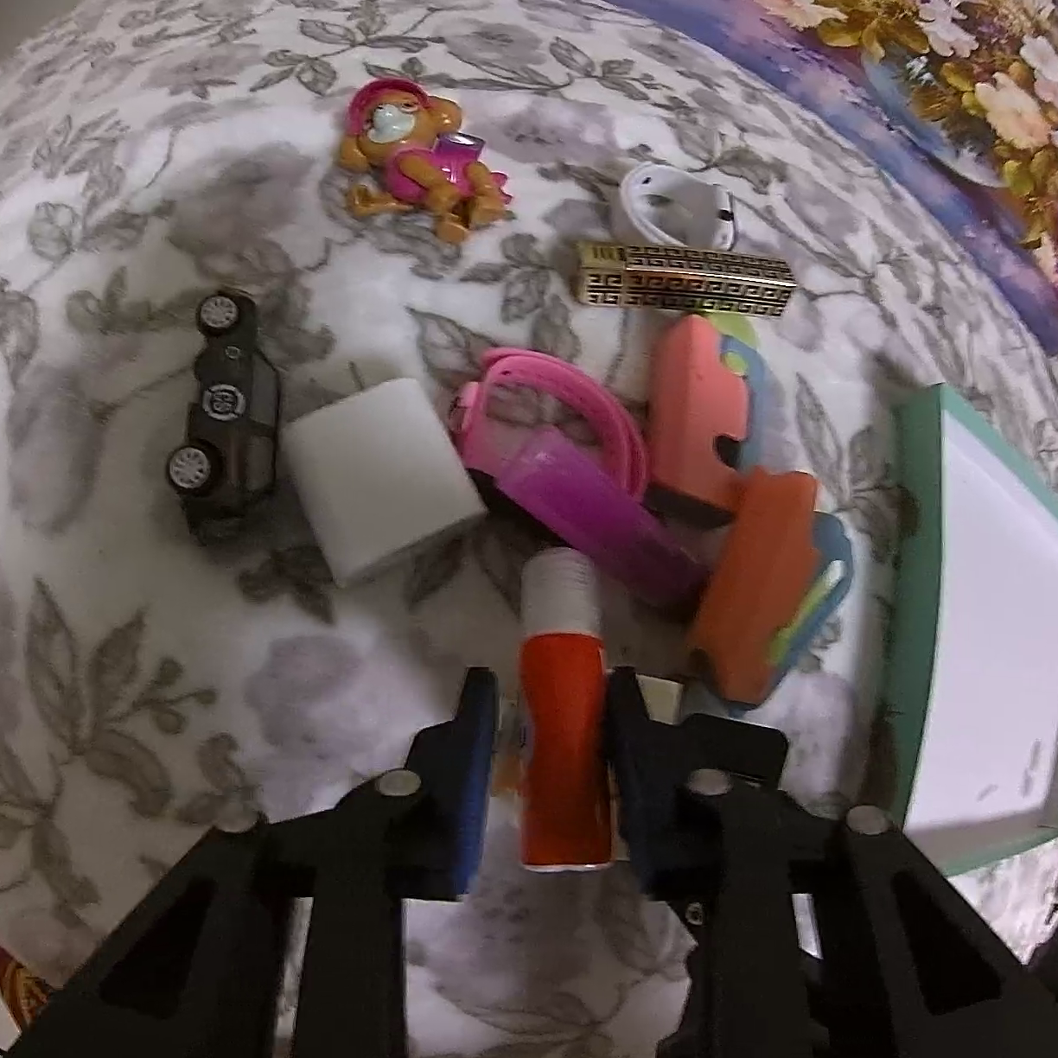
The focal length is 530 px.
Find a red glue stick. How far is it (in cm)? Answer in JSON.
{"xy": [569, 832], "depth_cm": 9.7}
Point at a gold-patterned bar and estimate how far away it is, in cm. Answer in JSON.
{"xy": [684, 278], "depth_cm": 16.3}
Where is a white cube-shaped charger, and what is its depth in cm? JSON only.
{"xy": [376, 470], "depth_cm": 12.3}
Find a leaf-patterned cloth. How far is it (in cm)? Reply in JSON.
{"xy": [242, 696], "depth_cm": 12.7}
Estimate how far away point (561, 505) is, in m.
0.126
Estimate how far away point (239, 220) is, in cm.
14.6
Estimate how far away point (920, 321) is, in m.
0.250
